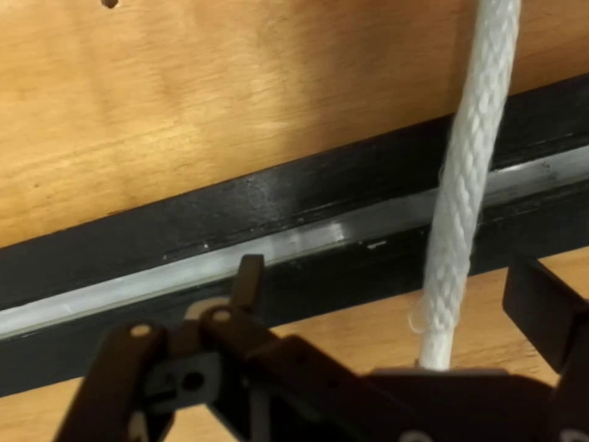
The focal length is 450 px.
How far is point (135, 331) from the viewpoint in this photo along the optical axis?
0.105 metres

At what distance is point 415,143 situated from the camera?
18.4 centimetres

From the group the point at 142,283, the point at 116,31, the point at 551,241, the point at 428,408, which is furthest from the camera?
the point at 116,31

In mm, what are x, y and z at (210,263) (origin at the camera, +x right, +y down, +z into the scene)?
(-37, 19, 201)

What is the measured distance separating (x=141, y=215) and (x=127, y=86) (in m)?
0.088

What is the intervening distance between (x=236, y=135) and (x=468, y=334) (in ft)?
0.562

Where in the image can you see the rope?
(464, 172)

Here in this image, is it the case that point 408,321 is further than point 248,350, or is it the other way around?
point 408,321

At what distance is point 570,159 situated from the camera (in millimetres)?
181

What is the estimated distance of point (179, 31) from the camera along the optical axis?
9.38 inches

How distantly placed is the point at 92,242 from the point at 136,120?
0.261ft

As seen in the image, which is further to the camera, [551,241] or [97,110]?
[97,110]

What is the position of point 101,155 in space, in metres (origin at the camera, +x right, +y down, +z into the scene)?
(-0.107, -0.036, 0.253)

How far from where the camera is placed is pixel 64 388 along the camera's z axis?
0.281 m

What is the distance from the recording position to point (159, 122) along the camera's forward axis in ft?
0.812

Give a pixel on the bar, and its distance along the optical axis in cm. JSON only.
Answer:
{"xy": [92, 251], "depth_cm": 20.3}

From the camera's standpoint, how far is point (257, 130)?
0.244 m

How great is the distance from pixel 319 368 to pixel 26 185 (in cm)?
23.9

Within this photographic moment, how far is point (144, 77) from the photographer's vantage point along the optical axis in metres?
0.244
